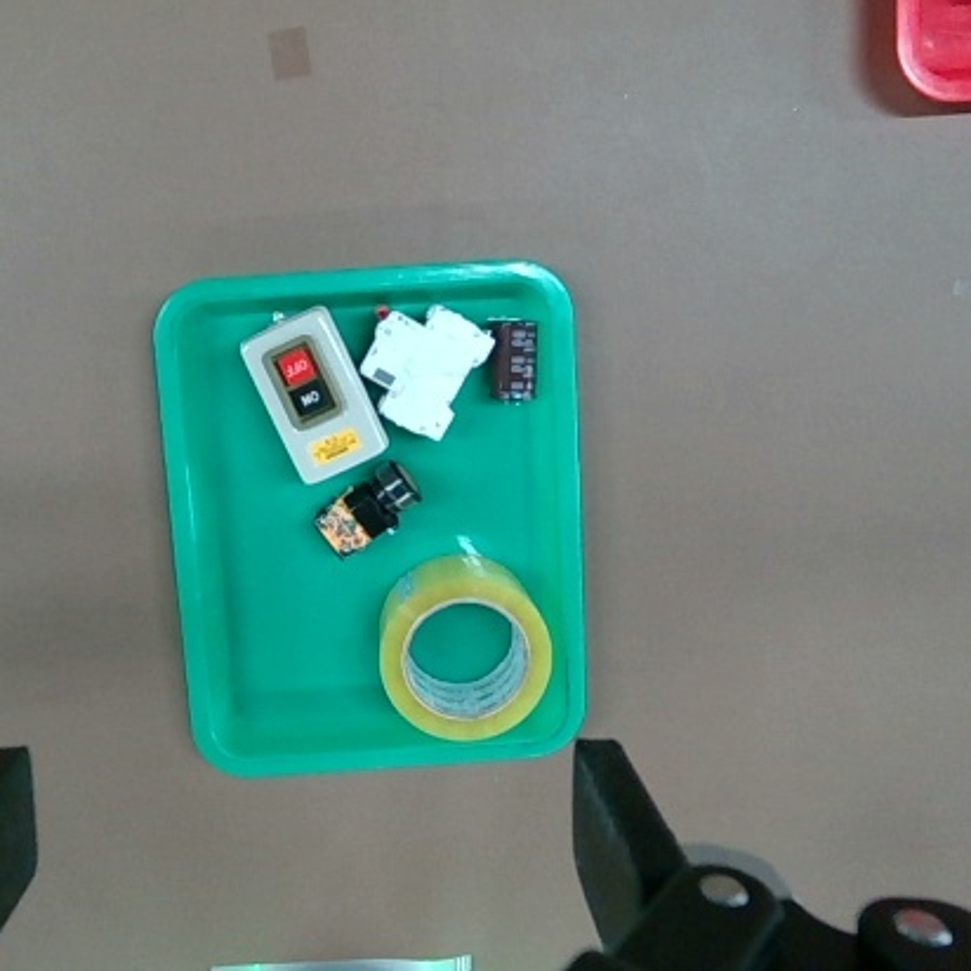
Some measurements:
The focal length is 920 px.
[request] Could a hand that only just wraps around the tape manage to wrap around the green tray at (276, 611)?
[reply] no
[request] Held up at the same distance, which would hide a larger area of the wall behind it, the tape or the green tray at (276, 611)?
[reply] the green tray
